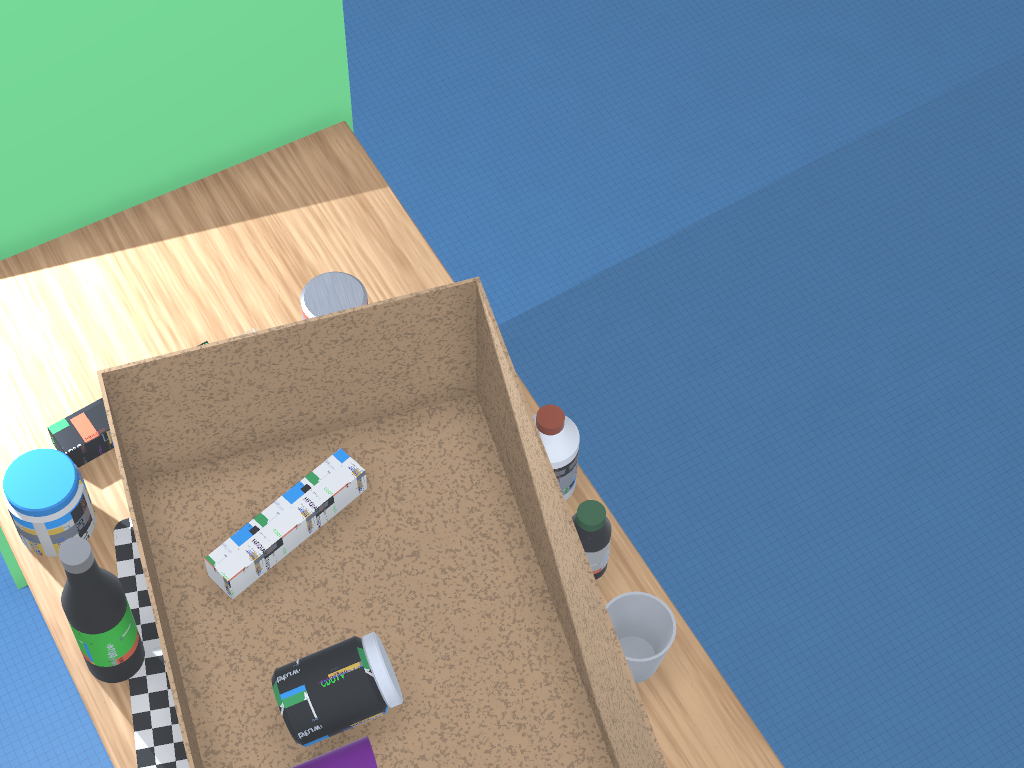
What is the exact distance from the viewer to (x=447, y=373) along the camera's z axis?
202.1cm

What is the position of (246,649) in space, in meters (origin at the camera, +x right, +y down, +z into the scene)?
(-0.276, 0.276, 1.898)

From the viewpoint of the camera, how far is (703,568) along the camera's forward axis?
2.78 metres

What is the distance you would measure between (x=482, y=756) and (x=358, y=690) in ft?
0.50

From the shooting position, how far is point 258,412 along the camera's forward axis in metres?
1.97

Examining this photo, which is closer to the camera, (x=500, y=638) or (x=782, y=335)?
(x=500, y=638)

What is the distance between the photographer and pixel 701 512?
2831 mm

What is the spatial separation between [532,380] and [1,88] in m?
1.19

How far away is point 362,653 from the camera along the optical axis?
5.888ft

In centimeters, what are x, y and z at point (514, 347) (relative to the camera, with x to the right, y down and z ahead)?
(0.4, -6.0, 299.6)

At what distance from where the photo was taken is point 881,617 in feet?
8.98

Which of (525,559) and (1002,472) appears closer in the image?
(525,559)

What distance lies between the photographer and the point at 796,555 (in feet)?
9.16

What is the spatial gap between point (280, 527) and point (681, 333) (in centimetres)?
122.9

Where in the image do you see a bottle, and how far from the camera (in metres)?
[594, 534], 1.879 metres

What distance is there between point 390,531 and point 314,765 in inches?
11.85

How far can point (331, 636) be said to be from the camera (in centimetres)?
190.8

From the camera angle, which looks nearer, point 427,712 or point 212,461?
point 427,712
